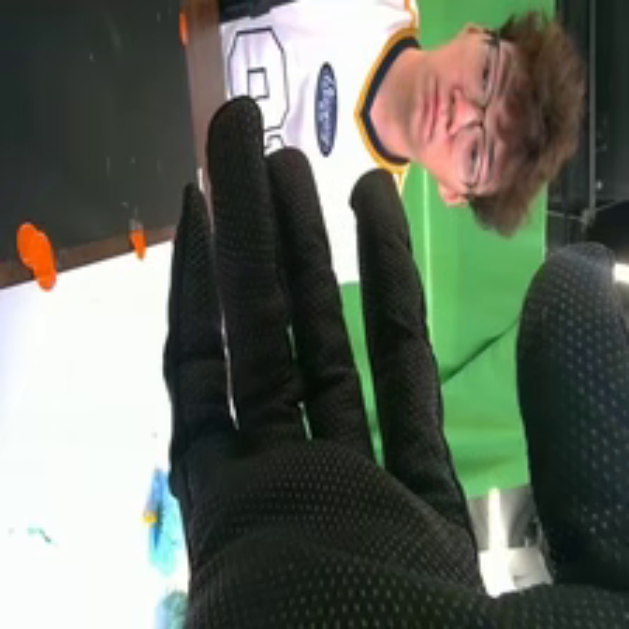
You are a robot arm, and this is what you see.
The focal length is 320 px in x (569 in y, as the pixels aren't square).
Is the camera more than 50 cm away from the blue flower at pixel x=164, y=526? no
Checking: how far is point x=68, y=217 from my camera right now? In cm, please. approximately 18.1 cm
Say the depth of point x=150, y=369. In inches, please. approximately 9.7 in
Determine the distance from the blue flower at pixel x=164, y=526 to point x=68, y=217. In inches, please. approximately 5.8 in
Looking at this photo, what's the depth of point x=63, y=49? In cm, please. approximately 18.6 cm
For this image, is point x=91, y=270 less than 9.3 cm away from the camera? no
